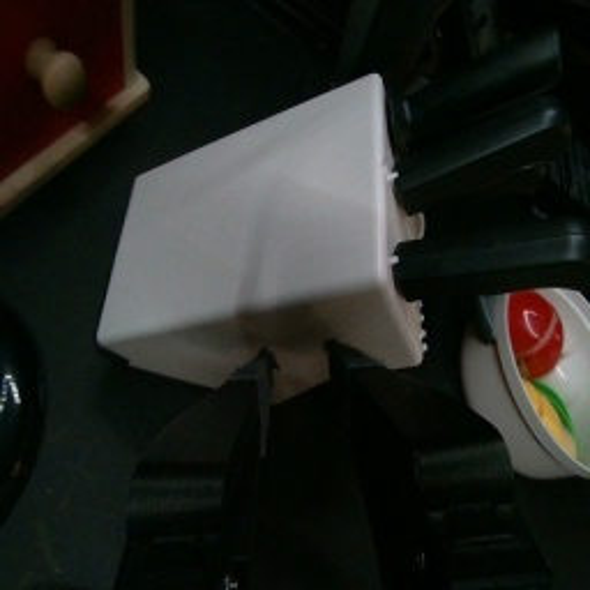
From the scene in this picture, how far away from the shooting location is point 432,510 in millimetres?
71

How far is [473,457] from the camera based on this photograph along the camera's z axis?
2.83 inches

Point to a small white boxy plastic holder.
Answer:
[273, 213]

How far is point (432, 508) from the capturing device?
71mm

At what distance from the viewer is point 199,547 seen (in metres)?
0.07

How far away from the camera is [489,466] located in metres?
0.07

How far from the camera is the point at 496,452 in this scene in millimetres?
73

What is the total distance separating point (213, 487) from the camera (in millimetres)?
70
